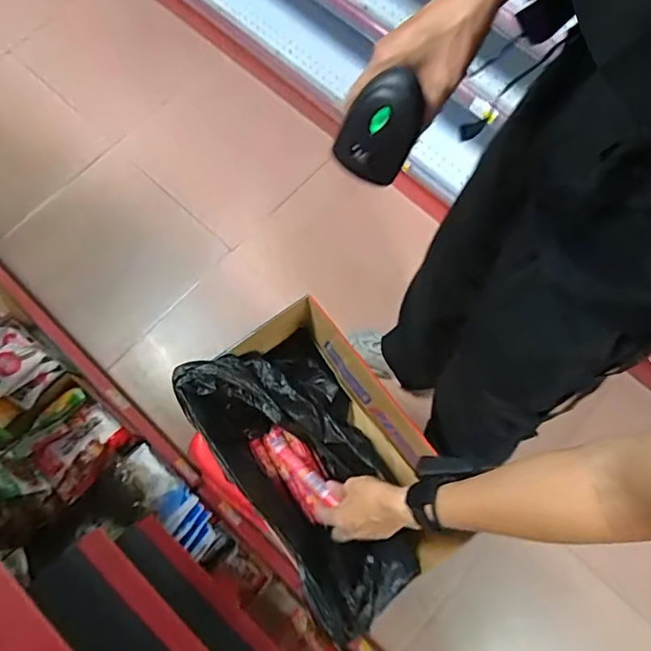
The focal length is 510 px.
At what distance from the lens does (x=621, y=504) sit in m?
0.355

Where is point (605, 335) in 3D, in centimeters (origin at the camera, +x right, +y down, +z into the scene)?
(29.3, 1.0, 56.2)

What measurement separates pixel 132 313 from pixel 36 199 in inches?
21.50

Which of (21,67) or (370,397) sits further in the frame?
(21,67)

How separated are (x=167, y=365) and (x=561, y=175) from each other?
1.069m

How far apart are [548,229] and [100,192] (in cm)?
120.2

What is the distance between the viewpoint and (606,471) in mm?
379

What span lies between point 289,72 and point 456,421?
115.2cm

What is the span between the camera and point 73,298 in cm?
123.4

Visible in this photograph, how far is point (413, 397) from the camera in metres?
1.335

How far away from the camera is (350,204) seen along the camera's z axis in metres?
1.570

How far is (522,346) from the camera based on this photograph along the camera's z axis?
2.087 feet

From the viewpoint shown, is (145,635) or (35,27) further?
(35,27)

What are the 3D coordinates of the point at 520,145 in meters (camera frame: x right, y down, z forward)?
(0.223, -0.209, 0.612)

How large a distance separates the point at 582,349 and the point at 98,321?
43.11 inches

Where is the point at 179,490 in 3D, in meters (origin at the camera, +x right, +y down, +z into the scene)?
(-0.293, 0.329, 0.987)

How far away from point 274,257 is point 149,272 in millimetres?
360

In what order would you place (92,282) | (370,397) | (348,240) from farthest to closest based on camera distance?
(348,240) > (92,282) > (370,397)

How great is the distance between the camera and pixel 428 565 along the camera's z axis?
2.084 ft

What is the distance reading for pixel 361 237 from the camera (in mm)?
1582

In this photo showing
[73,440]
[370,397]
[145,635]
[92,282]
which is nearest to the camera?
[145,635]

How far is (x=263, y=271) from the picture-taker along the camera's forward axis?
1467 millimetres

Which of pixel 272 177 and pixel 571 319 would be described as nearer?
pixel 571 319
